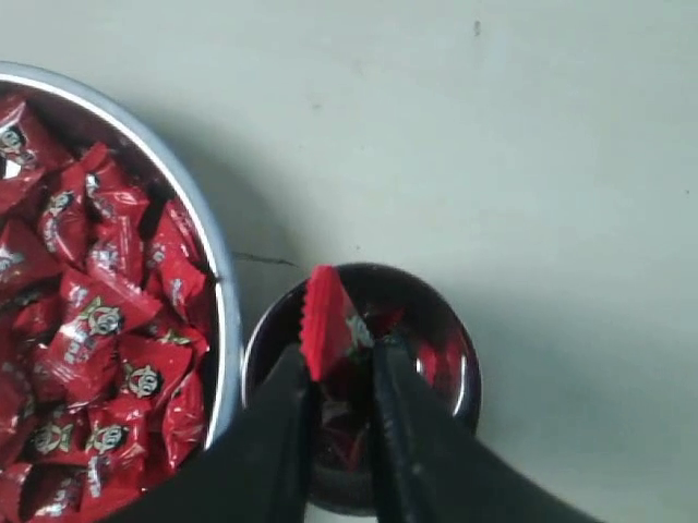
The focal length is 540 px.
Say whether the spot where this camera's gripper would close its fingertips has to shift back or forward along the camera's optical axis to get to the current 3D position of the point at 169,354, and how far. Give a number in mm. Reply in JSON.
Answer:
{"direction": "forward", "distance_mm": 87}

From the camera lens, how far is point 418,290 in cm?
15.7

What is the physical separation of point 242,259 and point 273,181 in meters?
0.038

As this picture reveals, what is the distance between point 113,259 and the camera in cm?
21.0

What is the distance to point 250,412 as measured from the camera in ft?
0.282

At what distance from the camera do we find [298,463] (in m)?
0.079

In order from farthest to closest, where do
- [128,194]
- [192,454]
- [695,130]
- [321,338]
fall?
[695,130] > [128,194] > [192,454] > [321,338]

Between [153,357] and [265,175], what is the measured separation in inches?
3.54

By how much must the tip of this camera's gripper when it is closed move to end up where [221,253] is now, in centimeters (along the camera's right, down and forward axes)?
(-4.5, -2.7, 7.6)

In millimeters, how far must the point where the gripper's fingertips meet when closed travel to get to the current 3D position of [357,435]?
12

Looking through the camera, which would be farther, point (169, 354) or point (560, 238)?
point (560, 238)

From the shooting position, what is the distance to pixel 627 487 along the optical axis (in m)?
0.216

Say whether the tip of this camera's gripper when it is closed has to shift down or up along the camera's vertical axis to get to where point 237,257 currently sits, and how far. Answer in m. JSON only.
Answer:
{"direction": "up", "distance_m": 0.024}

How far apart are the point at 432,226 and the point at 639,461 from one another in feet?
0.412

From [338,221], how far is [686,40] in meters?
0.182

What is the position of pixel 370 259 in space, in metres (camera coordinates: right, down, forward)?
(0.010, 0.009, 0.234)

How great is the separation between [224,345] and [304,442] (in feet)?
0.350

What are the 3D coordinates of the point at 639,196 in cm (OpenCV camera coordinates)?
(12.8, -1.8, 23.7)

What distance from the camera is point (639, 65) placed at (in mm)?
248

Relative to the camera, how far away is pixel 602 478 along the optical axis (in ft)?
0.712

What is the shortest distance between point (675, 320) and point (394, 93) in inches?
6.12

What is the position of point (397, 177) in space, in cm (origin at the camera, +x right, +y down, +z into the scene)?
(2.3, -2.8, 24.1)

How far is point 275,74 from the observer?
9.87 inches

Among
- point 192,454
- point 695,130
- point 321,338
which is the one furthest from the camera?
point 695,130

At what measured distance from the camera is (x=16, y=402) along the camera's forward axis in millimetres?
198

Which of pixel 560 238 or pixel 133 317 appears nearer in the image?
pixel 133 317
